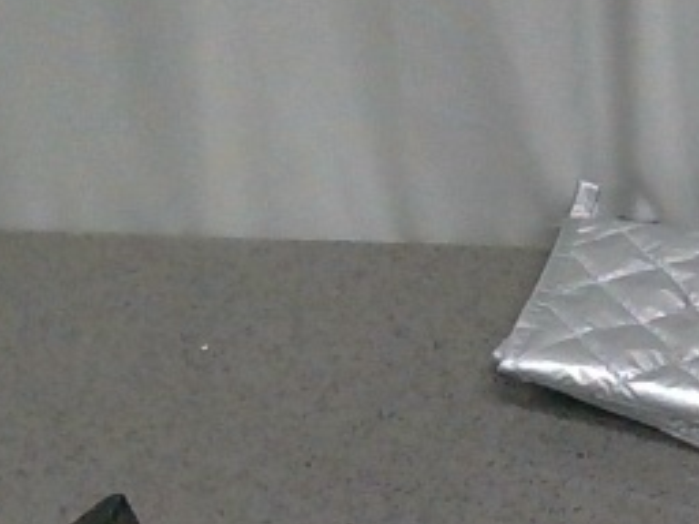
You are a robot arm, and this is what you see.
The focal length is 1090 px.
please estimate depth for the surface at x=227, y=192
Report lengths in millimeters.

659 mm.

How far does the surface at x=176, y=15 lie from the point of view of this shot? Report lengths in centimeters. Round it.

61 cm.

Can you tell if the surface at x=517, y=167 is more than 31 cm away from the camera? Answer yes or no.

Yes.

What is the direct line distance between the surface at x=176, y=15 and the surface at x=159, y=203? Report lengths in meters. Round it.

0.12 m.

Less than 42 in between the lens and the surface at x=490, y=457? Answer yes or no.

Yes.

